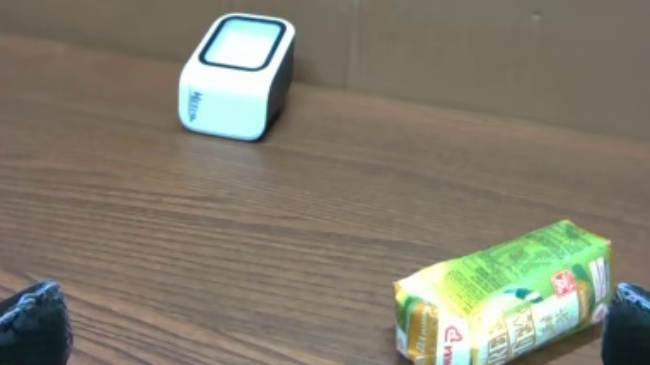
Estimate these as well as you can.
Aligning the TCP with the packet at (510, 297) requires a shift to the right.
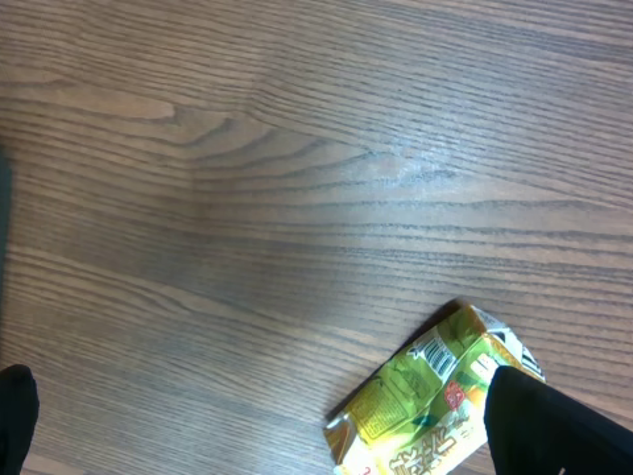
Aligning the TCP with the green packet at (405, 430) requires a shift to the right.
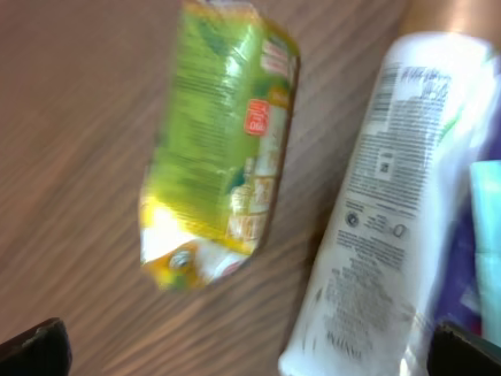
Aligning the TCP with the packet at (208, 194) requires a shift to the left.
